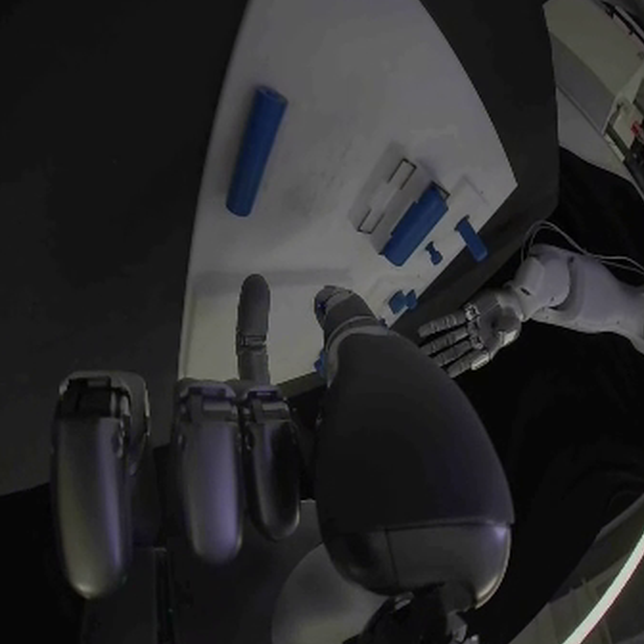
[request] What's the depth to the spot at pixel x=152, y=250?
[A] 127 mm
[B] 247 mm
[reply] [A] 127 mm
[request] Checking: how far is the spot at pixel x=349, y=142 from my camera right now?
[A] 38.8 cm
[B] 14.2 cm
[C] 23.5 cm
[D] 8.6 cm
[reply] [B] 14.2 cm
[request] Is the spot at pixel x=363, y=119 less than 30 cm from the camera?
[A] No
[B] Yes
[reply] [B] Yes
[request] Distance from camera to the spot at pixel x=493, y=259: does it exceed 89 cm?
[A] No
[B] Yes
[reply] [A] No
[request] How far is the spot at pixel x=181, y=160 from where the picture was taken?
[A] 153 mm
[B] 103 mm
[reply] [B] 103 mm
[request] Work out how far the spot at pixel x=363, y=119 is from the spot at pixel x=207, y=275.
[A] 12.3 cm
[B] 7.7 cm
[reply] [A] 12.3 cm
